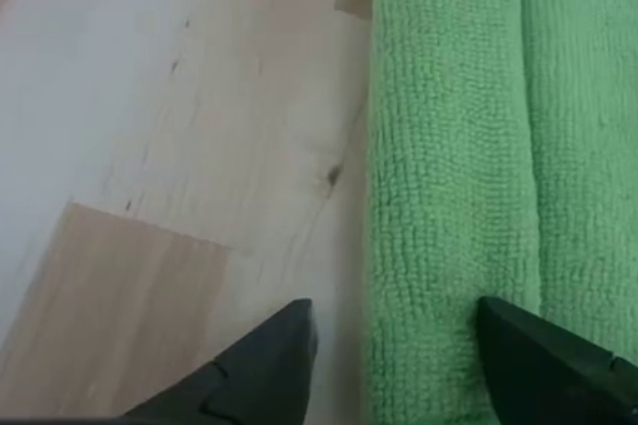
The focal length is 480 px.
fingertip-to-green towel near (576, 198) displacement (centimeters; count left and down and forward as positive): -4.5, -2.2, 1.7
